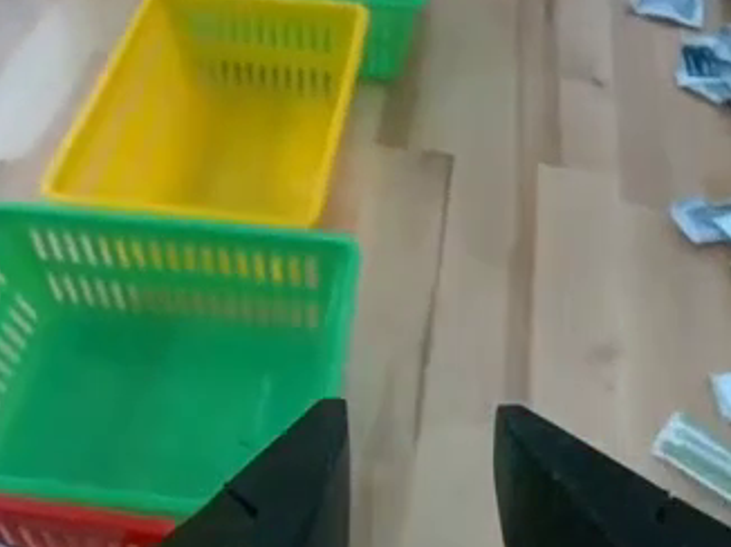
> The bins near (140, 379) — depth in centimeters? Don't use digits.
thirty centimetres
> quick check: the bins near (140, 379) left or right of the tool tip
left
